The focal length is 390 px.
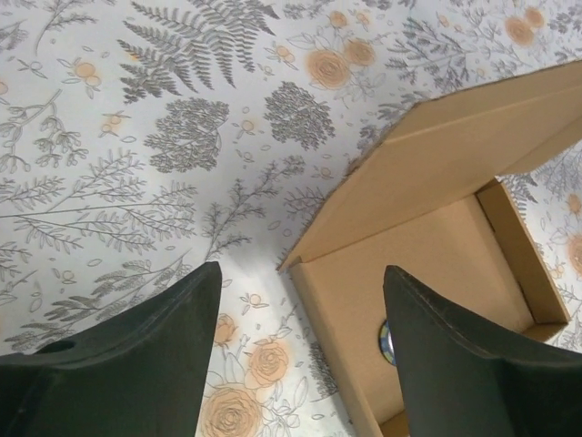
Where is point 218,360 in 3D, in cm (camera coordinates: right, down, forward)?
(-4.8, 9.5, 26.1)

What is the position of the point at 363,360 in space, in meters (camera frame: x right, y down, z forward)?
(0.054, 0.106, 0.286)

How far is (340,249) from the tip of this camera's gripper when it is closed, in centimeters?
15.9

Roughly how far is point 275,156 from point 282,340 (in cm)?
14.1

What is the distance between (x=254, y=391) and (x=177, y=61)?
0.827 ft

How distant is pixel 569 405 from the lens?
0.157 feet

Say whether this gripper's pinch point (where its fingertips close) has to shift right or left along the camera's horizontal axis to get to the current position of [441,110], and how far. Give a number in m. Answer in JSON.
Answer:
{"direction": "right", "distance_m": 0.050}

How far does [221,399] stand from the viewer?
255 mm

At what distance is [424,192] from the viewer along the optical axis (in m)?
0.25

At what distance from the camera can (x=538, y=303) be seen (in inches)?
13.03

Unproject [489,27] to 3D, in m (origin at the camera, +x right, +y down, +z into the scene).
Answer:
(0.224, -0.215, 0.428)

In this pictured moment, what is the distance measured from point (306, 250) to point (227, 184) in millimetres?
82

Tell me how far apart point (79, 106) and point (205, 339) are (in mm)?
228

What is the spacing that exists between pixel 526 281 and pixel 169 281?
0.981ft

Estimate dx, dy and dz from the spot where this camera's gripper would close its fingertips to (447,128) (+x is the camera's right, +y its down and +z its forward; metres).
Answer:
(0.060, -0.058, 0.010)

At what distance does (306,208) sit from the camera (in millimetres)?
308

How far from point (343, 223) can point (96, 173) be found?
0.17 metres

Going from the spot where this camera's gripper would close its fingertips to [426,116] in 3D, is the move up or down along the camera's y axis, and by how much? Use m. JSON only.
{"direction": "up", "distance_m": 0.057}

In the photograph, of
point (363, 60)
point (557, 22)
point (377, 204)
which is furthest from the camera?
point (557, 22)

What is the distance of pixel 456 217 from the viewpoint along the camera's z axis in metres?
0.34

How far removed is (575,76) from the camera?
0.570 ft

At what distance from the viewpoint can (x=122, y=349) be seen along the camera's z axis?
0.238 ft

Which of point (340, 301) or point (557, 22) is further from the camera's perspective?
point (557, 22)

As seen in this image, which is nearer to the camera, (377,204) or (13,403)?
(13,403)

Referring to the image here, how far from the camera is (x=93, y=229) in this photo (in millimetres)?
262

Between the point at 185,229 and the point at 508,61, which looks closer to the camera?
the point at 185,229

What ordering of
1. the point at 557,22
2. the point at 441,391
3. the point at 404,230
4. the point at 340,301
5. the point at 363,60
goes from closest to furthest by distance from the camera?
1. the point at 441,391
2. the point at 340,301
3. the point at 404,230
4. the point at 363,60
5. the point at 557,22
